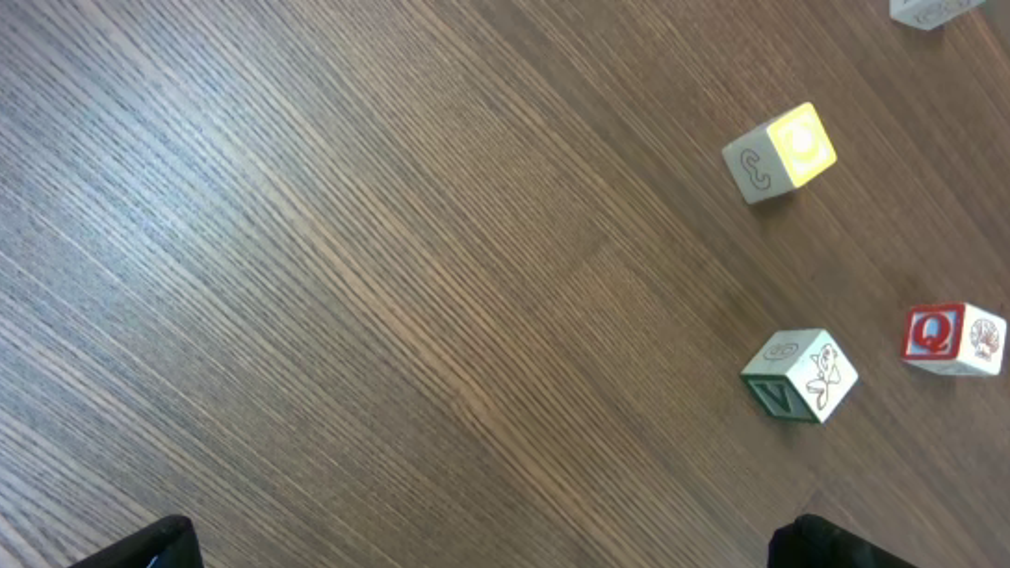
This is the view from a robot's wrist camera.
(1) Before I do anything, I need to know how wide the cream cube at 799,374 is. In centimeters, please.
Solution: approx. 4.3 cm
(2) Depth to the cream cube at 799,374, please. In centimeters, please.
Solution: approx. 25.7 cm
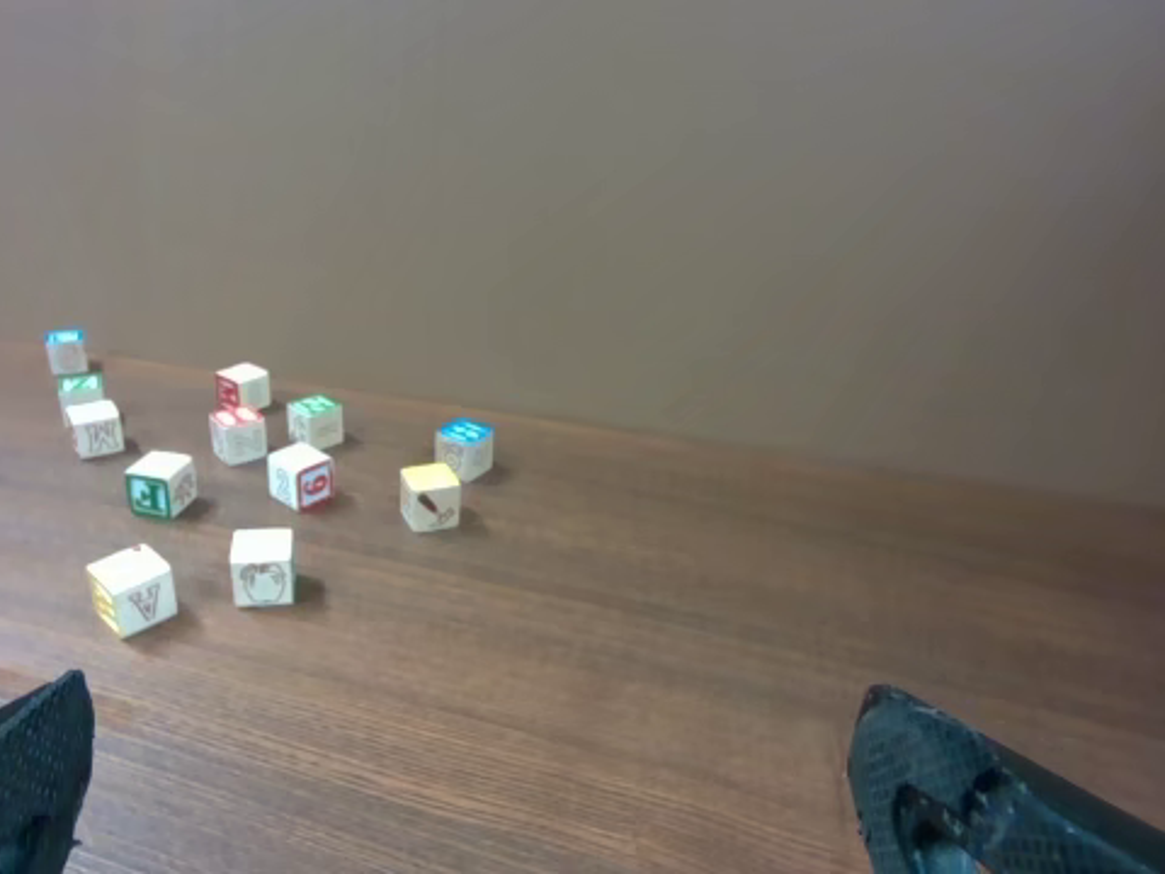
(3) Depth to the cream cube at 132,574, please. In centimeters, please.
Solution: approx. 38.3 cm
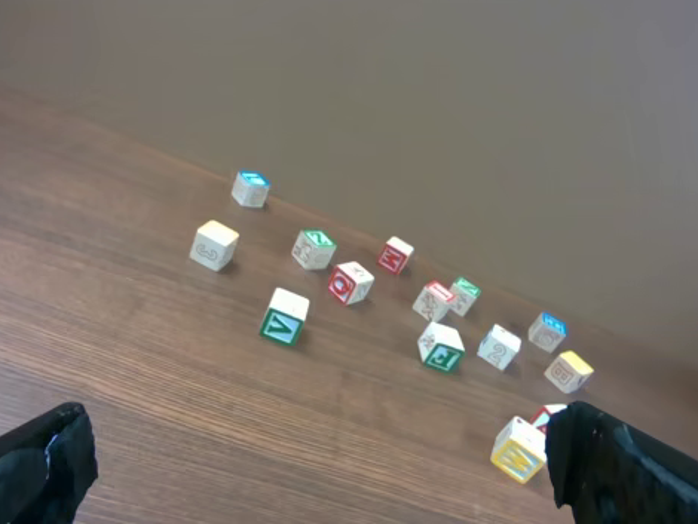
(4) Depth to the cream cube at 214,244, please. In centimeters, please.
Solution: approx. 42.4 cm
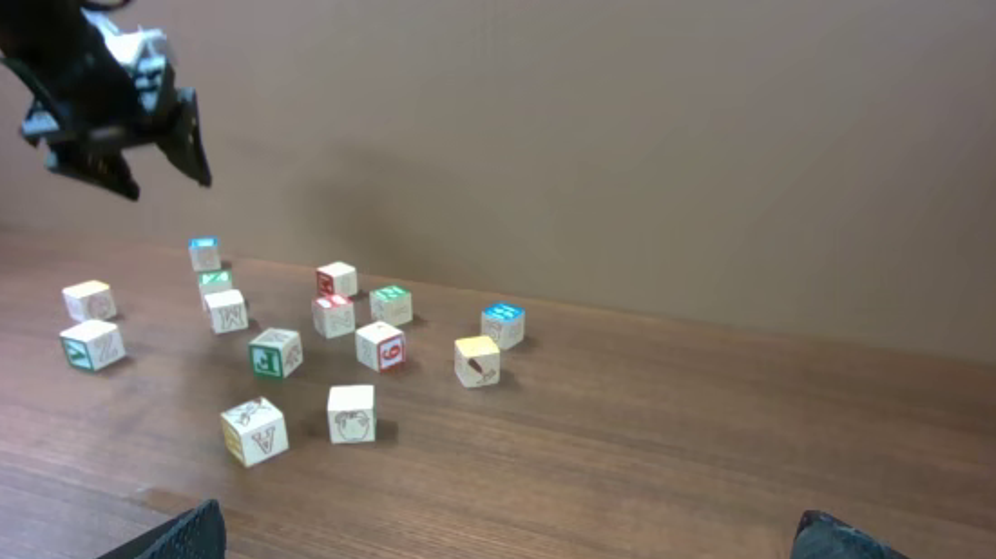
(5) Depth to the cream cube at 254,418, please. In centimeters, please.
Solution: approx. 38.2 cm
